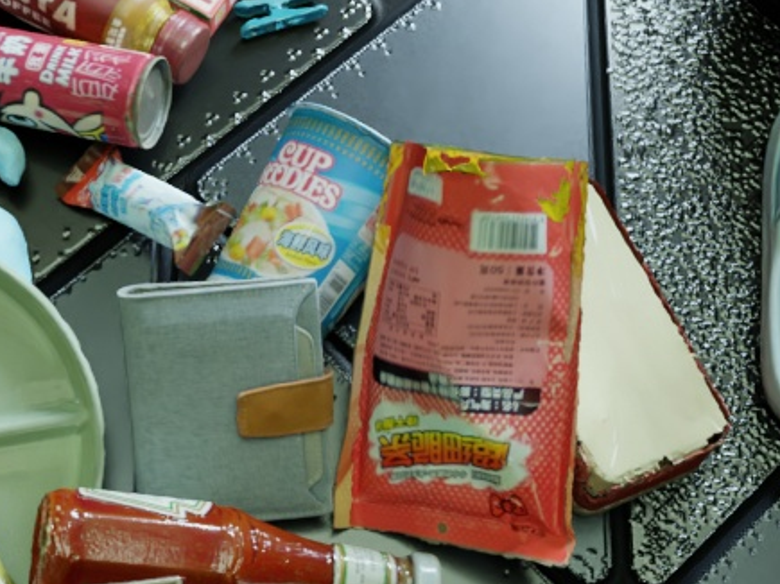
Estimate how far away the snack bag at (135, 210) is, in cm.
92.1
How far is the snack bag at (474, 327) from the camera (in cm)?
84.0
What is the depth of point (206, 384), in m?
0.823
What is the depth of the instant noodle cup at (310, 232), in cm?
89.5
